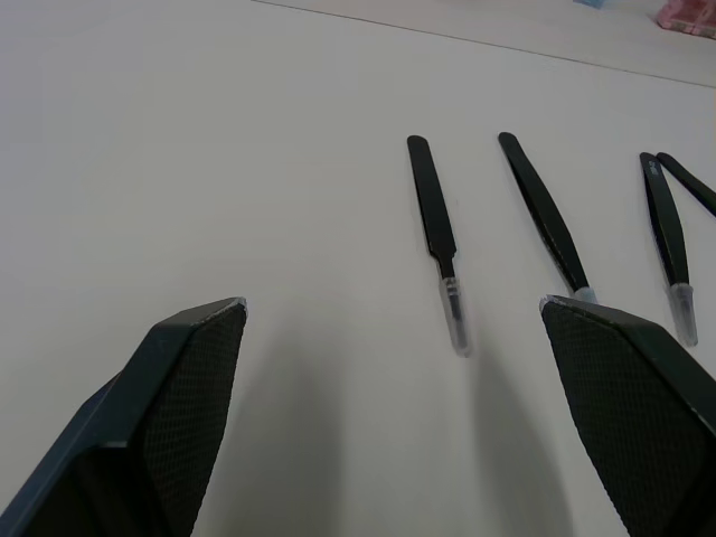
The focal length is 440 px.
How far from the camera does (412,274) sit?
0.455 ft

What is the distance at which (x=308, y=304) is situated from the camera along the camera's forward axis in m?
0.13

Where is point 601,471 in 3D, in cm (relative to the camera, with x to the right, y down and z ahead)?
(4.4, 3.7, 7.9)

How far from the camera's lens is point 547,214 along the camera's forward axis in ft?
0.54

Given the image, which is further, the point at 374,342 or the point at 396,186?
the point at 396,186

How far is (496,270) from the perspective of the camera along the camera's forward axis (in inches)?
5.73

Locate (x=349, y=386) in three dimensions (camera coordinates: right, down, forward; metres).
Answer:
(-0.002, 0.030, 0.111)

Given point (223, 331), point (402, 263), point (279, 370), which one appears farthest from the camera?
point (402, 263)

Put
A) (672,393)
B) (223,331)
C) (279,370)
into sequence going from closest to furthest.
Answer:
(672,393), (223,331), (279,370)

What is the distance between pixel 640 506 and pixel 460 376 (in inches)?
2.07

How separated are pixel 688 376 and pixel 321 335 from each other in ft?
0.27

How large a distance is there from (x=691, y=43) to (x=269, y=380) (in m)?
0.44

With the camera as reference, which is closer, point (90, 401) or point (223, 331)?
point (90, 401)

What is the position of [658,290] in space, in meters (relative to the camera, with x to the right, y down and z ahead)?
(0.104, 0.008, 0.150)

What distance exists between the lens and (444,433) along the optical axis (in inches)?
4.16

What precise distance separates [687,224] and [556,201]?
57 millimetres

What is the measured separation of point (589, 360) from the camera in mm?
83

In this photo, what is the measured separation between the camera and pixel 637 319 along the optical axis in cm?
7.6

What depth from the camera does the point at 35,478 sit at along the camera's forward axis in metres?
0.05

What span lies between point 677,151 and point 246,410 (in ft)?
0.79

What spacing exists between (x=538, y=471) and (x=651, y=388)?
0.05m

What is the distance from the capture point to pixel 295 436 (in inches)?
3.93

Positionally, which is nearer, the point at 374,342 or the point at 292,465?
the point at 292,465
